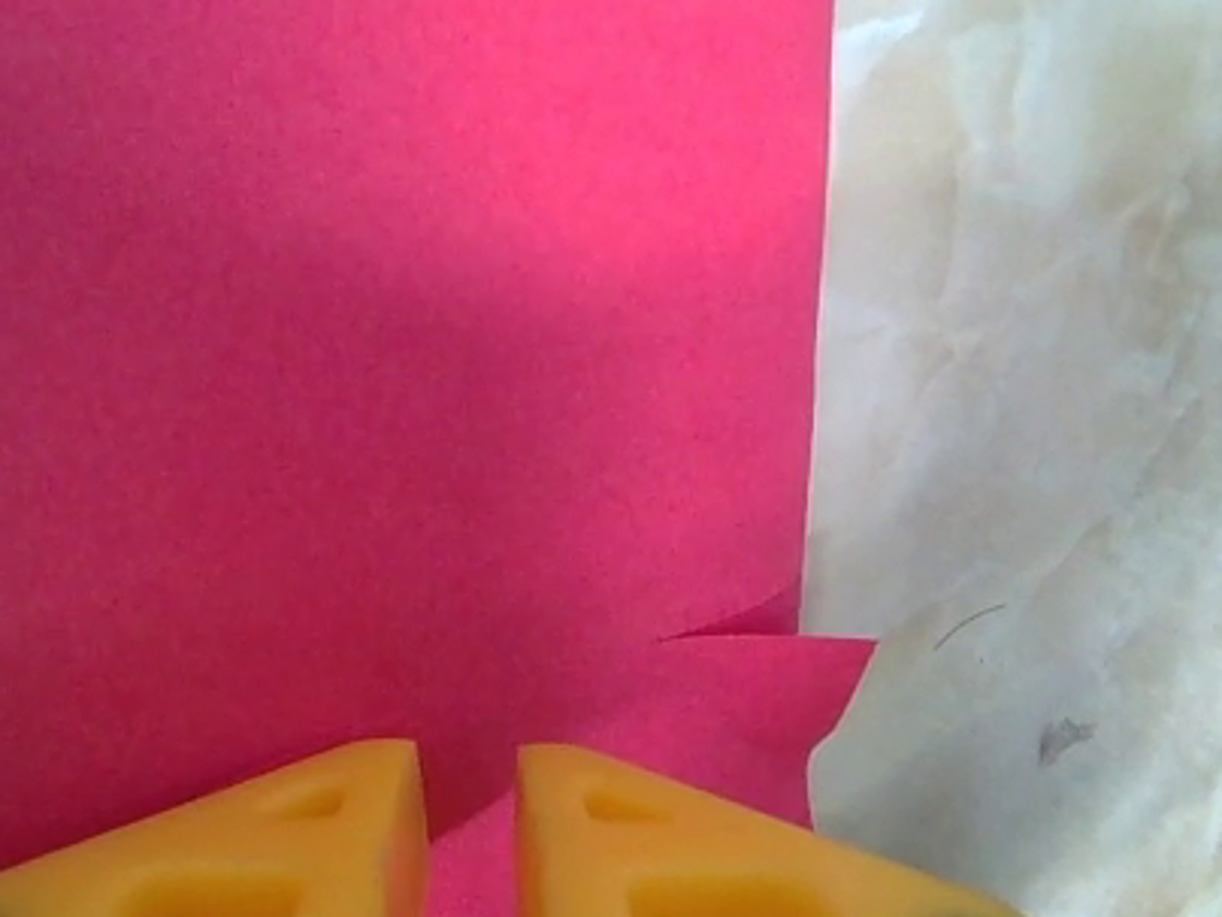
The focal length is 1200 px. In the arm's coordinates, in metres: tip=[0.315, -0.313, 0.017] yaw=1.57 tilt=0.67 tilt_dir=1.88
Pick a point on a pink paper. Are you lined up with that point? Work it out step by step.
Pink paper: at (167, 125)
Spot straight below the gripper: (456, 791)
Error right in the image: about -0.020 m
Error up in the image: about 0.053 m
Image right, in the arm's axes = (cos(yaw), sin(yaw)) = (cos(1.57), sin(1.57)) = (0.001, 1.000)
Image up, in the arm's axes = (-sin(yaw), cos(yaw)) = (-1.000, 0.001)
Move = error right * image right + error up * image up = -0.020 * (0.001, 1.000) + 0.053 * (-1.000, 0.001) = (-0.053, -0.020) m
Goal = tip + move = (0.315, -0.313) + (-0.053, -0.020) = (0.262, -0.333) m
Length of the move = sqrt((-0.053)^2 + (-0.020)^2) = 0.057 m
Lined up (within 0.02 m)? 0.057 >= 0.02, so no
